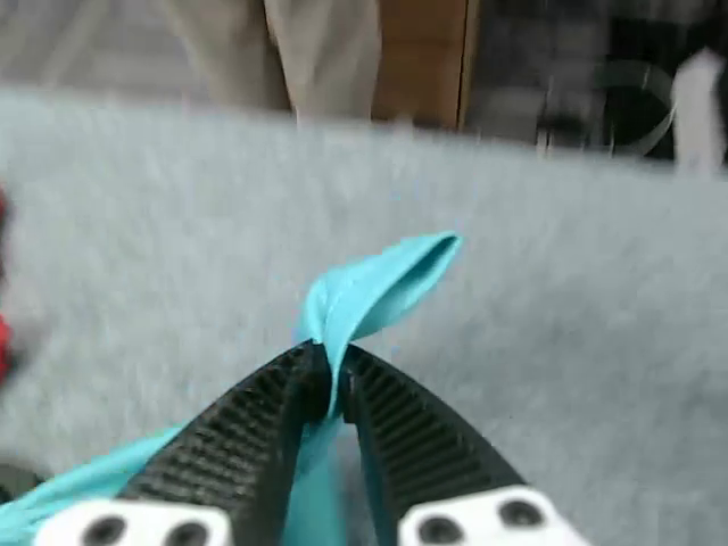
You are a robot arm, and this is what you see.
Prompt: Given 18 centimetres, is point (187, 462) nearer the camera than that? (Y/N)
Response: Y

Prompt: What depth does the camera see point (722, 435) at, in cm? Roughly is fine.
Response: The depth is 27 centimetres.

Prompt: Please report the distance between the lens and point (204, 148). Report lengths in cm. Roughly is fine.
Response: Roughly 43 centimetres from the viewpoint.

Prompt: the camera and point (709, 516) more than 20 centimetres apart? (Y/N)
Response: Y

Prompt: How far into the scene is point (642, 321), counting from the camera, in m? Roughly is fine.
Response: Approximately 0.30 metres.

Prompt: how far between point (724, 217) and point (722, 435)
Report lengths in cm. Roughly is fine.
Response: The distance is about 13 centimetres.

